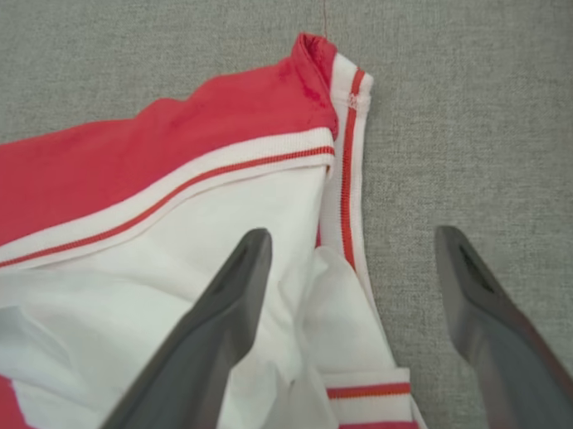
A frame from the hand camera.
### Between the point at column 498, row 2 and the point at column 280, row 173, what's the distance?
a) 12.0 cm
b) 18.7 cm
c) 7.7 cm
a)

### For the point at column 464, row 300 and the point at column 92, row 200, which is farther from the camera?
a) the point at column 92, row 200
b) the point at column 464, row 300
a)

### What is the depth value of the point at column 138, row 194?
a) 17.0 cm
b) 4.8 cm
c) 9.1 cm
a)

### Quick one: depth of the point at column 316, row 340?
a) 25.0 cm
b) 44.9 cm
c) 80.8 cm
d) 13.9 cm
d)

